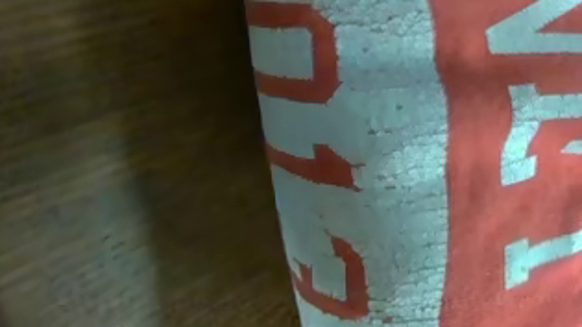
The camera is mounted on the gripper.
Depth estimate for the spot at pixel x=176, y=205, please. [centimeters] 12.3 centimeters
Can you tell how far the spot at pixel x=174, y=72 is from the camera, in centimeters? 12.0 centimeters
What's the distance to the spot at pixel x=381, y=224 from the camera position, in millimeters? 97 millimeters
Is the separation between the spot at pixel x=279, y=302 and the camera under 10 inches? yes
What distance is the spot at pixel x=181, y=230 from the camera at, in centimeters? 12.5 centimeters
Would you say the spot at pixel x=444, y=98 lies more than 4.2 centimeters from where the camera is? yes
